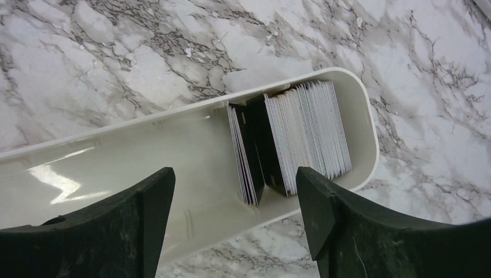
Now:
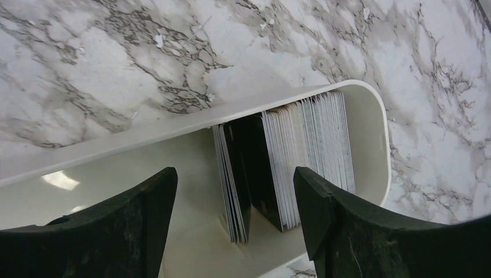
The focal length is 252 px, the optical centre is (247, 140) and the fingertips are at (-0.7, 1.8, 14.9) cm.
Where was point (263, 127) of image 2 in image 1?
[266, 109]
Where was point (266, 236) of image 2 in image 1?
[274, 201]
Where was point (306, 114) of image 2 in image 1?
[302, 99]
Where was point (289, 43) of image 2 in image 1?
[291, 49]
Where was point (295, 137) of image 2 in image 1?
[293, 117]
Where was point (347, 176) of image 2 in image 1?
[342, 152]
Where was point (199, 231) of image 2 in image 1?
[220, 204]
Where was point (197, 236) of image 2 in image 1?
[219, 206]
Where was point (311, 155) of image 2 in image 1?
[308, 133]
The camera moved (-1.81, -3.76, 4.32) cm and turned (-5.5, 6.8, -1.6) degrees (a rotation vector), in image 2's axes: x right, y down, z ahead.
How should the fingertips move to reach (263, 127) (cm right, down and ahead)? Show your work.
In image 1: (266, 109)
Lens distortion: small
With the camera's turn undone = (266, 109) rotated by (5.5, -6.8, 1.6) degrees = (237, 84)
Shift in y = 84 − 127 = -43 px
Pixels from centre = 84 − 140 = -56 px
Depth = (focal length × move down − pixels from centre × move ahead) / shift = (252 × (-3.76) − (-56) × 4.32) / (-43) = (-947.52 − (-241.92)) / (-43) = -705.6 / (-43) = 16.4 cm
Right of the camera = (x − centre x) × depth / focal length = (263 − 247) × 16.4 / 252 = 1.0 cm
Down from the camera = (y − centre y) × depth / focal length = (127 − 140) × 16.4 / 252 = -0.8 cm
Offset = (right, down, depth) − fingertips = (1.0, -0.8, 16.4) − (-0.7, 1.8, 14.9) = (1.7, -2.6, 1.5) cm
Between the fingers? no
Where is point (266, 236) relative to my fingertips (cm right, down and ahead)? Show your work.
In image 1: (274, 201)
Lens distortion: small
With the camera's turn undone = (274, 201) rotated by (5.5, -6.8, 1.6) degrees = (242, 176)
Shift in y = 176 − 236 = -60 px
Pixels from centre = 176 − 140 = 36 px
Depth = (focal length × move down − pixels from centre × move ahead) / shift = (252 × (-3.76) − 36 × 4.32) / (-60) = (-947.52 − 155.52) / (-60) = -1103.04 / (-60) = 18.4 cm
Right of the camera = (x − centre x) × depth / focal length = (266 − 247) × 18.4 / 252 = 1.4 cm
Down from the camera = (y − centre y) × depth / focal length = (236 − 140) × 18.4 / 252 = 7.0 cm
Offset = (right, down, depth) − fingertips = (1.4, 7.0, 18.4) − (-0.7, 1.8, 14.9) = (2.1, 5.2, 3.5) cm
Between the fingers? no
